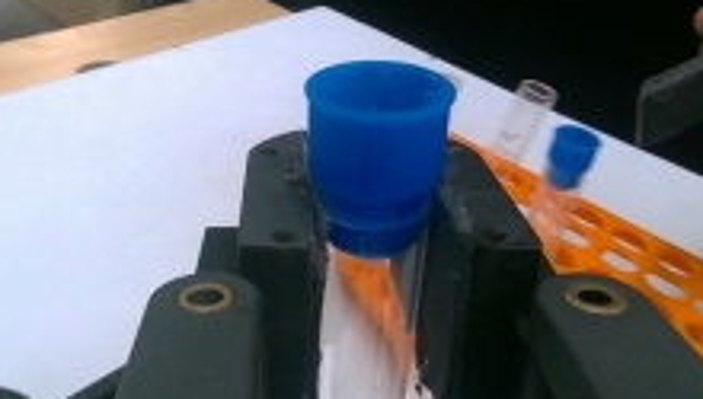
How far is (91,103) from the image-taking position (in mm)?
432

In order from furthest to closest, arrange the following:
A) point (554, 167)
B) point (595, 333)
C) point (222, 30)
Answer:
point (222, 30), point (554, 167), point (595, 333)

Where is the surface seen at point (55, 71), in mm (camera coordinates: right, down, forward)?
(-220, -95, 494)

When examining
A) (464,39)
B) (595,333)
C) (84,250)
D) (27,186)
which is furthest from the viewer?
(464,39)

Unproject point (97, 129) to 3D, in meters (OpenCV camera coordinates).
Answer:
(-0.155, -0.043, 0.409)

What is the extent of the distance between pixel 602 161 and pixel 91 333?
38.5 cm

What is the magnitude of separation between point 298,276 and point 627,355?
0.112 ft

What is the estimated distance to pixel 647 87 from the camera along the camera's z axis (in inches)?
10.69

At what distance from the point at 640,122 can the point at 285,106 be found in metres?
0.268

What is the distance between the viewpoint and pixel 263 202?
8.7cm

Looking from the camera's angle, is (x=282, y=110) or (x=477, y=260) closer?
(x=477, y=260)

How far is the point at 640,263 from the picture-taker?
0.343 m

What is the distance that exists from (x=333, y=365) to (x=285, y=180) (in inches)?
1.04

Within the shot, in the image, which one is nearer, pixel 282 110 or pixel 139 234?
pixel 139 234

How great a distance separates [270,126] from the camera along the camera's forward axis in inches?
18.21

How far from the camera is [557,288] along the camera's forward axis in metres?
0.078

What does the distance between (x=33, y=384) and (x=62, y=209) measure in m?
0.111

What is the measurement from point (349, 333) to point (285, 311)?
0.68 inches

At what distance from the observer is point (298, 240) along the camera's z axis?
7.9cm

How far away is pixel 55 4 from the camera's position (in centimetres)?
204.7

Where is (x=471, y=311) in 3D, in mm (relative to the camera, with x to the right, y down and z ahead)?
(13, 13, 82)

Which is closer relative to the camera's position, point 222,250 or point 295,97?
point 222,250

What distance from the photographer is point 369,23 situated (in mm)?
1407
